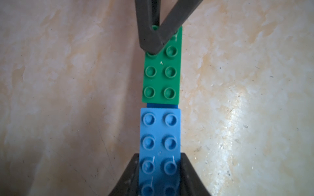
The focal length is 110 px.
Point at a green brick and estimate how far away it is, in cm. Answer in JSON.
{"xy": [161, 76], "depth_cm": 8.5}
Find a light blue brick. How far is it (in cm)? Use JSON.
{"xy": [160, 132], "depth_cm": 7.9}
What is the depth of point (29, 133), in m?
0.19
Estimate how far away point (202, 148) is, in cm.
15.4
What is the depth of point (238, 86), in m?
0.16
